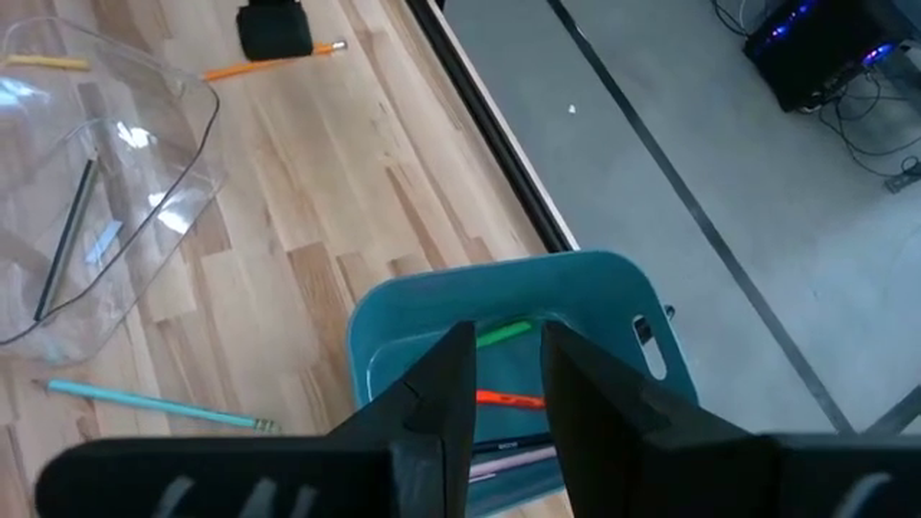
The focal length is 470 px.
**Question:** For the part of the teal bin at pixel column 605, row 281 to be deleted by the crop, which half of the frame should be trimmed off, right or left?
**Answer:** right

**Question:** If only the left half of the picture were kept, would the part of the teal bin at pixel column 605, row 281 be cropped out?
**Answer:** yes

